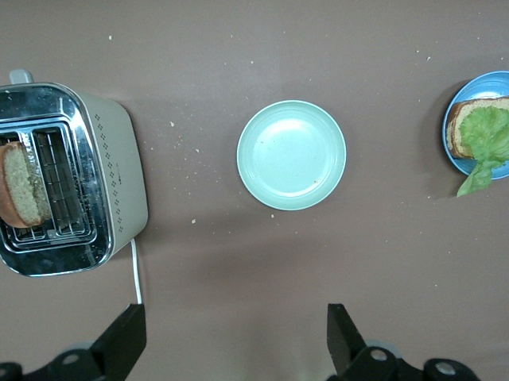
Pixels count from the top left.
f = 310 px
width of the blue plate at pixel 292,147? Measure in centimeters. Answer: Close to 19.8 cm.
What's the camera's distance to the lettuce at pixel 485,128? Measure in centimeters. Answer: Around 54.1 cm.
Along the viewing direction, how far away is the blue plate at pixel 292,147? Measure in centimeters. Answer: Approximately 57.0 cm.
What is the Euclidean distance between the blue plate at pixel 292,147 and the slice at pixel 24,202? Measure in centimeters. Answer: Just about 41.1 cm.
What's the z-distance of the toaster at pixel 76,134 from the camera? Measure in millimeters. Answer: Maybe 379 mm.
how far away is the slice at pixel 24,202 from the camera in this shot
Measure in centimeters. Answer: Depth: 36.5 cm.
